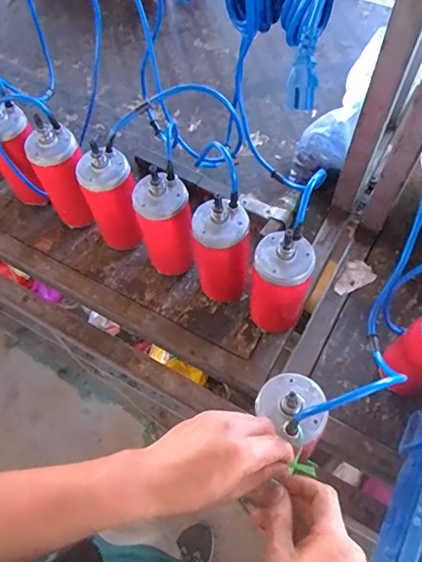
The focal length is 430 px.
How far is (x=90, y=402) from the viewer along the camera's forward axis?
4.628 feet

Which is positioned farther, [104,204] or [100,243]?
[100,243]

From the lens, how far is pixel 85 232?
779 millimetres

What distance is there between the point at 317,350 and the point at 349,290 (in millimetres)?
114

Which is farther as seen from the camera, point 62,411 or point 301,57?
point 62,411

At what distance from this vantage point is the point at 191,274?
0.72 meters

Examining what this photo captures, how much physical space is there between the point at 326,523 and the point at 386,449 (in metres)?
0.27

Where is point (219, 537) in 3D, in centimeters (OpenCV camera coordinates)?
(2.4, 73.3, 123.1)

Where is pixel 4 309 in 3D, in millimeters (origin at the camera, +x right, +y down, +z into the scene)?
(-656, 92, 1380)

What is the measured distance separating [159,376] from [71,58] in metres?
0.74

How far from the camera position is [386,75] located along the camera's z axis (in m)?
0.51

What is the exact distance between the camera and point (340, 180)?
2.240 feet

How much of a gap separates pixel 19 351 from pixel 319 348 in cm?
119.7

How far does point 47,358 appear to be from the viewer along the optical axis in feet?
4.89

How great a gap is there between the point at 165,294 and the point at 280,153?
364 mm

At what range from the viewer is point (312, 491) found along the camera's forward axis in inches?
15.01

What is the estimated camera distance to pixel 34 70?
98.2 cm

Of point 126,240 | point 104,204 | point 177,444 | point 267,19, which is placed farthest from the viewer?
point 126,240

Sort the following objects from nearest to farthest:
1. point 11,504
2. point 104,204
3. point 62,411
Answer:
point 11,504 < point 104,204 < point 62,411

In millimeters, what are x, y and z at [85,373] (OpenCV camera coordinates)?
(-419, 308, 1442)

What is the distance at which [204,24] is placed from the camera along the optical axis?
976 mm

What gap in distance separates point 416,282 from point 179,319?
1.265ft

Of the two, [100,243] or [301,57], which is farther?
[100,243]
